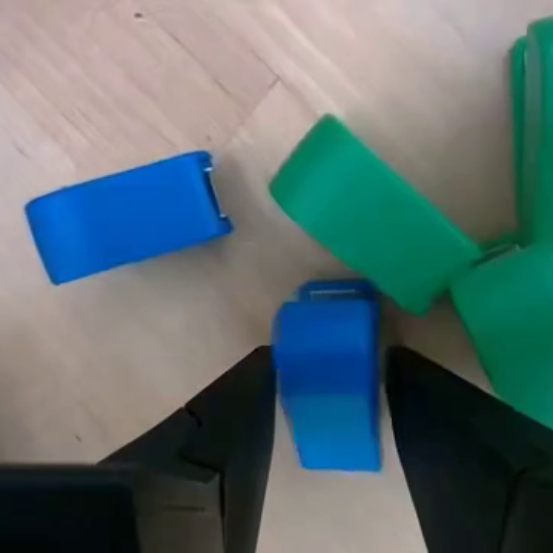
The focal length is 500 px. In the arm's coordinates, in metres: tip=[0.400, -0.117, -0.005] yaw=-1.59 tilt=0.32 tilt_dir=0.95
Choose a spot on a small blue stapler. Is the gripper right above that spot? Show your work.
Small blue stapler: pixel (327, 377)
Going straight down, the gripper lands at: (331, 368)
Gap right in the picture: about 0.003 m
Gap up in the picture: about 0.005 m
Picture right, in the arm's axes = (cos(yaw), sin(yaw)) = (cos(-1.59), sin(-1.59)) = (-0.019, -1.000)
Picture up, in the arm's axes = (-sin(yaw), cos(yaw)) = (1.000, -0.019)
Move = gap right * picture right + gap up * picture up = 0.003 * (-0.019, -1.000) + 0.005 * (1.000, -0.019) = (0.005, -0.003) m
Goal = tip + move = (0.400, -0.117) + (0.005, -0.003) = (0.405, -0.120) m
Distance to move = sqrt(0.005^2 + (-0.003)^2) = 0.006 m
Lined up (within 0.02 m)? 0.006 < 0.02, so yes
